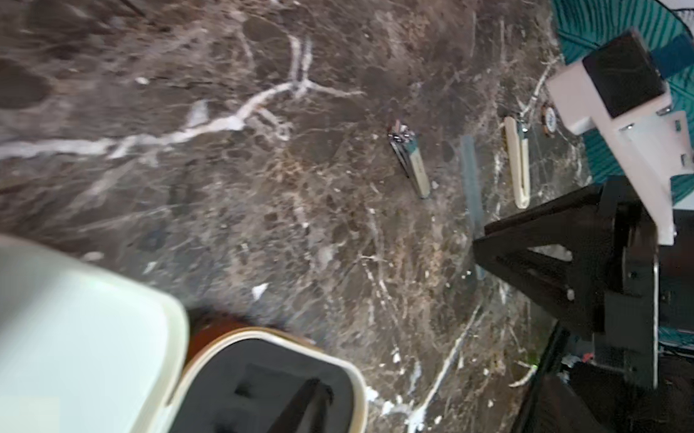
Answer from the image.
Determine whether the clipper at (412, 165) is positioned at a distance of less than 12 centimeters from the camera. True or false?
False
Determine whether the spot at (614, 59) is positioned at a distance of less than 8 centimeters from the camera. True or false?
False
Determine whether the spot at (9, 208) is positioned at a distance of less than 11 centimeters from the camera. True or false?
False
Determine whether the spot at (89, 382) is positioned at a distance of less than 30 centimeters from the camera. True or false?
True
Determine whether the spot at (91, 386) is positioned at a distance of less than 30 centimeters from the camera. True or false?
True
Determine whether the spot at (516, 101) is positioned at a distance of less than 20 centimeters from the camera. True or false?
False
